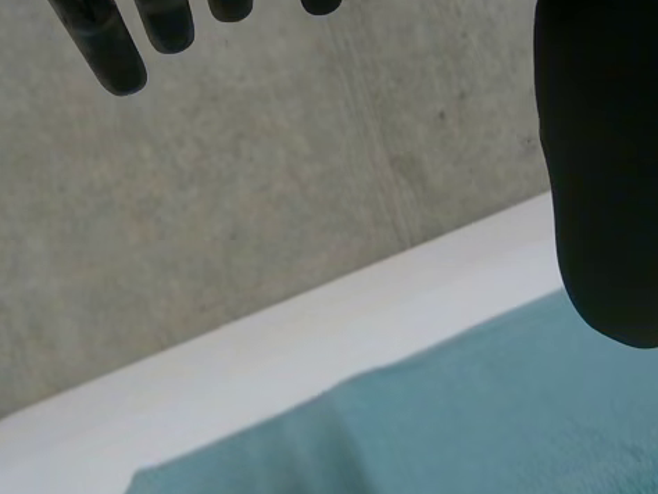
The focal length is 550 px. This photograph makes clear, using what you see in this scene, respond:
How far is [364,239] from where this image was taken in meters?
0.71

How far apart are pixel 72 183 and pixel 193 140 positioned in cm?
14.3

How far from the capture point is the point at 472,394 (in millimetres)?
381

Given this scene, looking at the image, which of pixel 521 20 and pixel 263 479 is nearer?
pixel 263 479

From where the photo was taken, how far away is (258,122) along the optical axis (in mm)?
655

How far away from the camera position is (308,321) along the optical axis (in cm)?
60.5

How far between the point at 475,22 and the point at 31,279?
2.072ft

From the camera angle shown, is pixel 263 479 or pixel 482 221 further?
pixel 482 221

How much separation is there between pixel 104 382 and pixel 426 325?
0.38 metres

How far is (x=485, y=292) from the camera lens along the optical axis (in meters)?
0.53

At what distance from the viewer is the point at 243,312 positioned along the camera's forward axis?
2.249 feet

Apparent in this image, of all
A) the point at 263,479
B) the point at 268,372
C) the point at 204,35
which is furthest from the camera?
the point at 204,35

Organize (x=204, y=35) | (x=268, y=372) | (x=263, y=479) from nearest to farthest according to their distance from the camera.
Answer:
(x=263, y=479), (x=268, y=372), (x=204, y=35)

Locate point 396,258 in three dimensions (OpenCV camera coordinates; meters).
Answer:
(0.087, 0.015, 0.705)

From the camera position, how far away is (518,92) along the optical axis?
28.68 inches

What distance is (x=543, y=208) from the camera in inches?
27.54

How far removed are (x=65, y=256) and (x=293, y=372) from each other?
12.44 inches

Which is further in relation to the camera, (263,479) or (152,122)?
(152,122)

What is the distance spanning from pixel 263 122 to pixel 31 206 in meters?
0.28

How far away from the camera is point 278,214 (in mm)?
678

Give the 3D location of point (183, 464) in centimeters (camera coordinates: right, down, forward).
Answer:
(-11.0, 16.4, 42.1)

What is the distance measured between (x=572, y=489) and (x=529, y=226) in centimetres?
42.3

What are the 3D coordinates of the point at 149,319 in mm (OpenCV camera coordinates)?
(-215, 87, 662)
